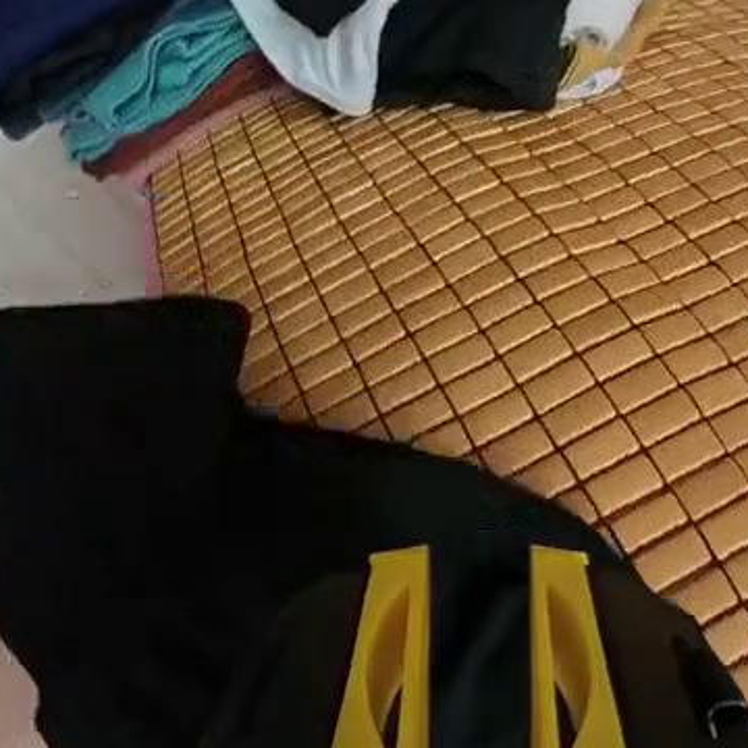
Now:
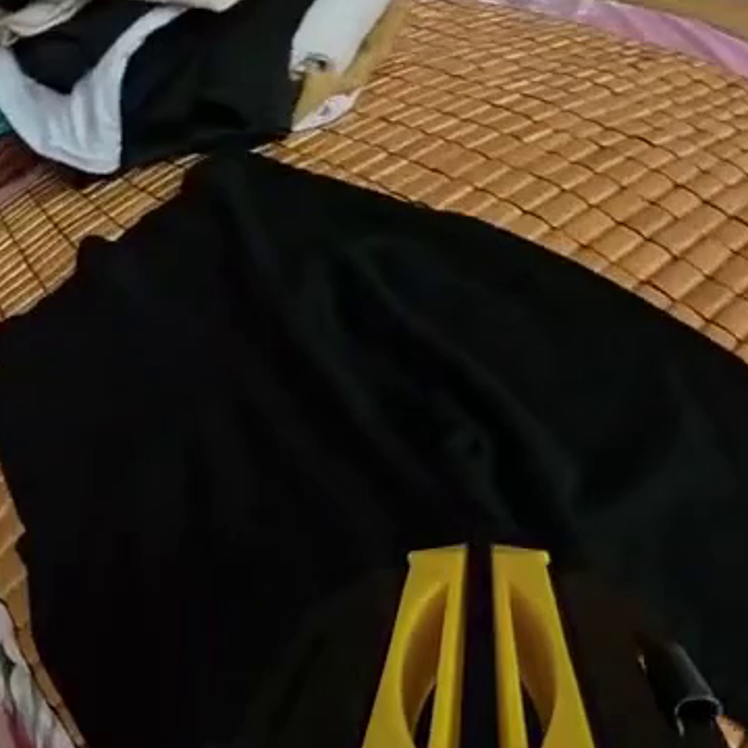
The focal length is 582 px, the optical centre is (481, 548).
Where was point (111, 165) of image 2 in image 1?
[363, 107]
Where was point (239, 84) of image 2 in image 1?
[505, 49]
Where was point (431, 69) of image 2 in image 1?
[703, 48]
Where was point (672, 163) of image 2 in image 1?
out of view
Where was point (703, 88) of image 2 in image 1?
out of view
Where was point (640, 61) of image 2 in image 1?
out of view
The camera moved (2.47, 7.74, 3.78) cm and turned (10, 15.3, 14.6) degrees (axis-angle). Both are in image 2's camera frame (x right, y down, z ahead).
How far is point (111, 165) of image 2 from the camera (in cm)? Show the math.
Match in image 1: (363, 107)
Lens distortion: too large to triangulate
Depth ≈ 39.0 cm
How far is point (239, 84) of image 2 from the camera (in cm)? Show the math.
Match in image 1: (505, 49)
Lens distortion: too large to triangulate
Depth ≈ 36.9 cm
